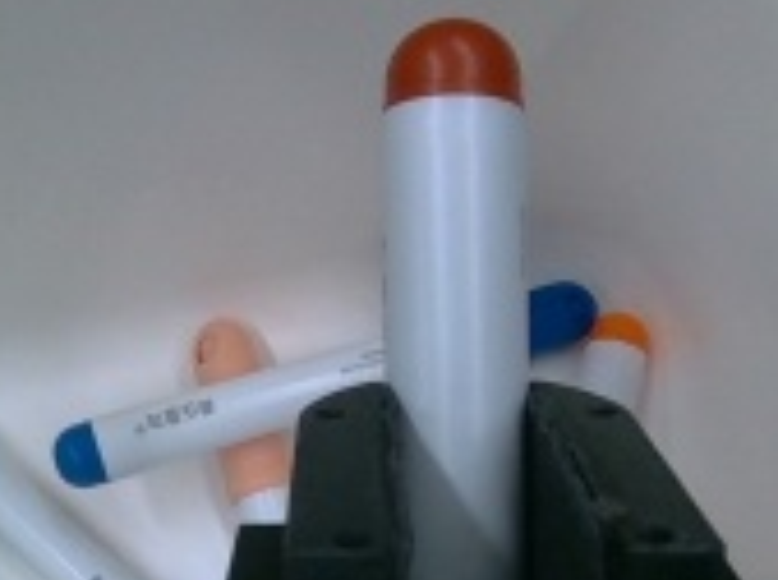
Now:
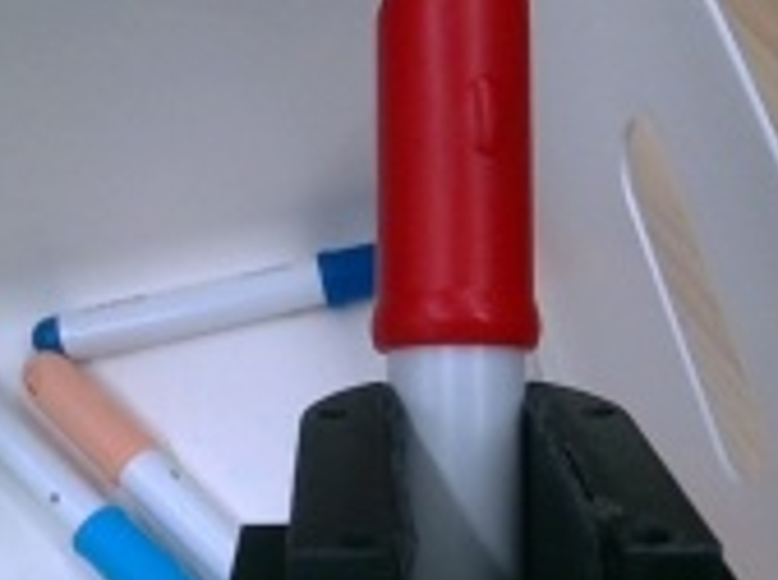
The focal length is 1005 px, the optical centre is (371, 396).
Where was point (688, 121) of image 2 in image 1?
out of view
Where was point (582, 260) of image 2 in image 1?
[738, 337]
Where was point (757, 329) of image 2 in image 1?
out of view
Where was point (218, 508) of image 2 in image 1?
out of view
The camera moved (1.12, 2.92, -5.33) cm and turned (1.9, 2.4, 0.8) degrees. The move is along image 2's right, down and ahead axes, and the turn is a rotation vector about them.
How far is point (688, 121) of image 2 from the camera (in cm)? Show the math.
Match in image 1: out of view, so can't triangulate
Depth by eye ~ 19.2 cm
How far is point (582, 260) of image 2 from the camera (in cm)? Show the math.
Match in image 1: (738, 337)
Lens distortion: small
With the camera's turn undone = (738, 337) rotated by (-1.9, -2.4, -0.8) degrees = (690, 366)
Shift in x = 690 - 582 = 108 px
Pixels from centre = 690 - 371 = 319 px
Depth = (focal length * move right - pixels from centre * move ahead) / shift = (1005 * 1.12 - 319 * (-5.33)) / 108 = (1125.6 - (-1700.27)) / 108 = 2825.87 / 108 = 26.2 cm
